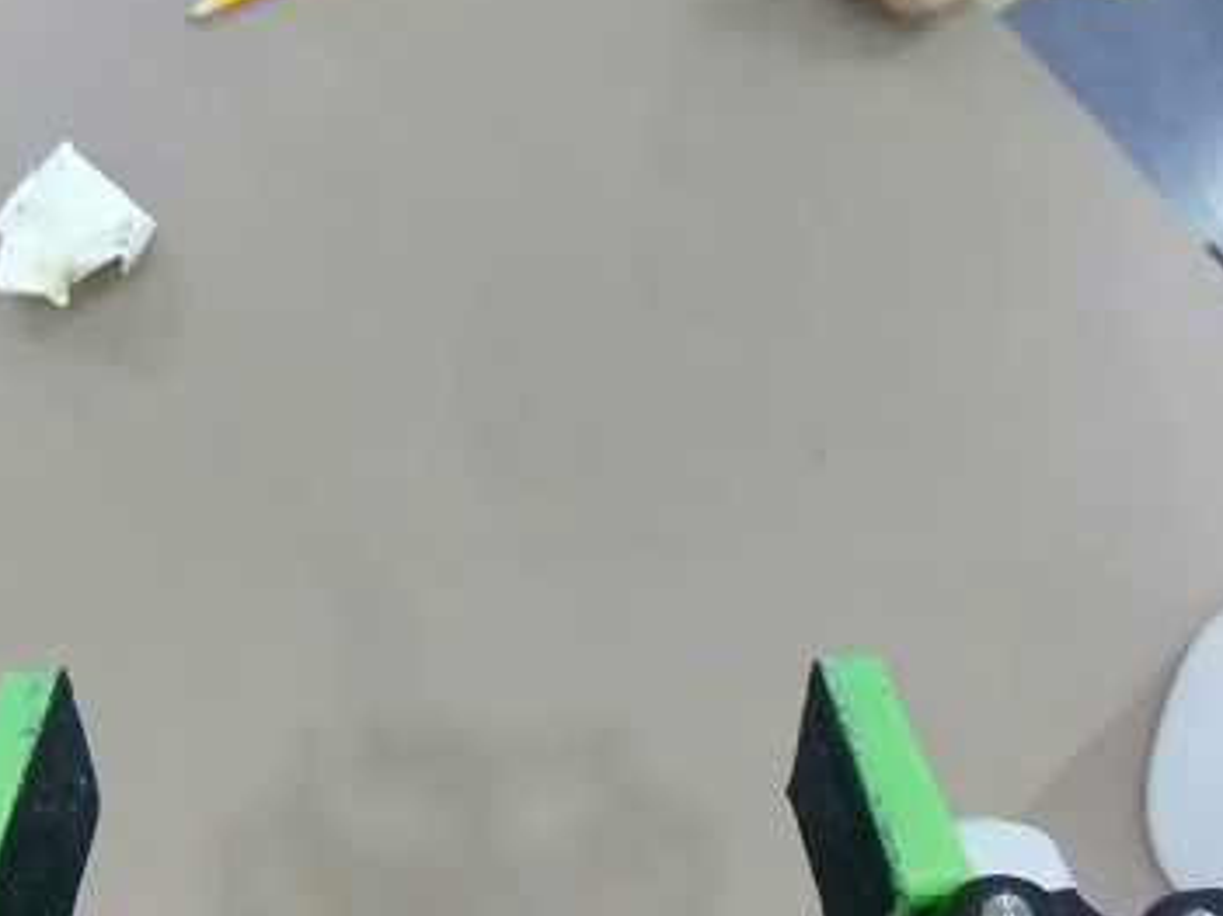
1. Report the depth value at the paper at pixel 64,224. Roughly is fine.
In camera coordinates, the paper at pixel 64,224 has a depth of 47 cm.
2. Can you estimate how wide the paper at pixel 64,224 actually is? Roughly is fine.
The paper at pixel 64,224 has a width of 6 cm.
